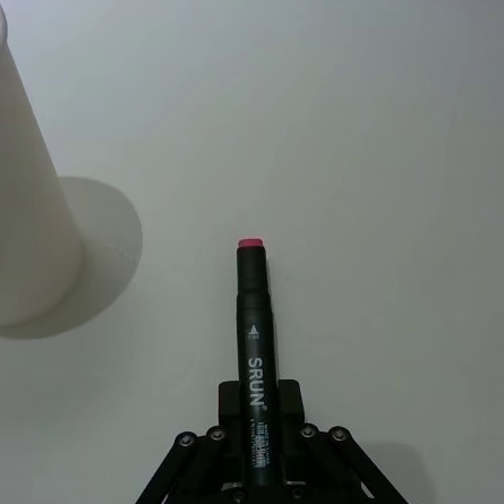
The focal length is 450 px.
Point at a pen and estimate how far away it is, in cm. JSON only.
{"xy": [254, 319], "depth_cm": 17.4}
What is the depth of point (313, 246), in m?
0.228
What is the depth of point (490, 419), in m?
0.184
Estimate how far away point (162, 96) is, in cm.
28.3
